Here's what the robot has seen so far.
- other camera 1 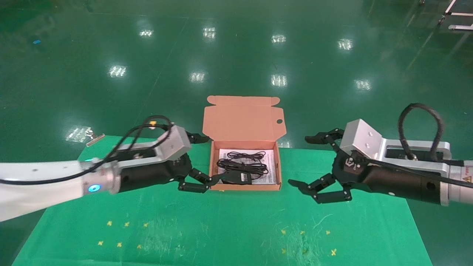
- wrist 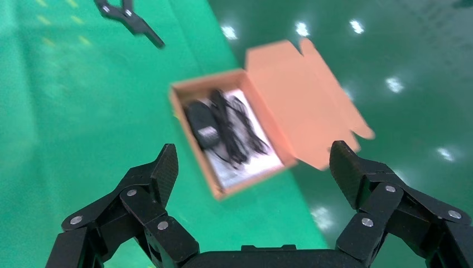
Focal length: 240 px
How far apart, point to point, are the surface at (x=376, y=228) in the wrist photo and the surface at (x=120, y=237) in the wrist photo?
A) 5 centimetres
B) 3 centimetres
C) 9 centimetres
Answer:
C
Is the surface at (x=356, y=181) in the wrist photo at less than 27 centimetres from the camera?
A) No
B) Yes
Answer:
B
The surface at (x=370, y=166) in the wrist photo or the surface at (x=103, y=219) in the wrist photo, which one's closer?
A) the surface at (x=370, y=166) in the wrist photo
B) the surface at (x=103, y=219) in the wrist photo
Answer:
B
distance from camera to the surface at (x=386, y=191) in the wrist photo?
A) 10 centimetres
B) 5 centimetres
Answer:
A
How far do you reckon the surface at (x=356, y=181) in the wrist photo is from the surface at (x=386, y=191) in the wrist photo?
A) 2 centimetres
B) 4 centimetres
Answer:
A
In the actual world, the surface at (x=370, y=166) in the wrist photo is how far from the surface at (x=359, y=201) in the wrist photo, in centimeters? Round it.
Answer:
2 centimetres
